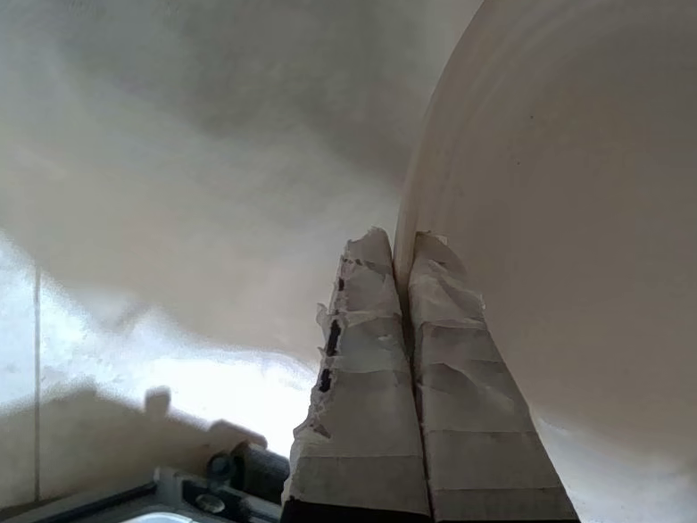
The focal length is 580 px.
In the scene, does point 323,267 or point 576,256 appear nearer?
point 576,256

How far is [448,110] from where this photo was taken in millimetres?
143

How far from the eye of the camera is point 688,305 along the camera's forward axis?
0.18 meters

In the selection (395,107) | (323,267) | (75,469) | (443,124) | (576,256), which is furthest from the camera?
(75,469)

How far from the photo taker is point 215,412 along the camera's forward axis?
64.6 cm

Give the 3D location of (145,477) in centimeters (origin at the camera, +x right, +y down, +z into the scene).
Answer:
(-15.6, 16.7, 44.0)

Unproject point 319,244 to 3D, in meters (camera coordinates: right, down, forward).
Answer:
(-0.012, -0.006, 0.233)

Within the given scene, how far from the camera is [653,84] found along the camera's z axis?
0.17 m

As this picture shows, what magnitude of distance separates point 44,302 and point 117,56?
1.584 ft

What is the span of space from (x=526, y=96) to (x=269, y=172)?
0.10 metres

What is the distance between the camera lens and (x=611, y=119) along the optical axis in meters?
0.17

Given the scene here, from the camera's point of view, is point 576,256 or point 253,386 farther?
point 253,386

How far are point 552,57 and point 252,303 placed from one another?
161mm

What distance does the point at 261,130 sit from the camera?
0.20 m

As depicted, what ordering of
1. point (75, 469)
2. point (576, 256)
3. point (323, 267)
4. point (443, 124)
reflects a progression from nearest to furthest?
point (443, 124) → point (576, 256) → point (323, 267) → point (75, 469)

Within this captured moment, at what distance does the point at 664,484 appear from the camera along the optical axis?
17.6 centimetres

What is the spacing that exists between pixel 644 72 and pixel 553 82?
30 mm

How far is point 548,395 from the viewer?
0.556 feet

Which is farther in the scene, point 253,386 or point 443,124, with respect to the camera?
point 253,386

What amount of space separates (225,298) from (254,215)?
0.175ft

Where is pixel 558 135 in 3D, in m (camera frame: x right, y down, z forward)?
(0.058, -0.035, 0.161)

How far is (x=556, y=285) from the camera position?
168 mm

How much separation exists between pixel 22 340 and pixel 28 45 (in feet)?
1.62
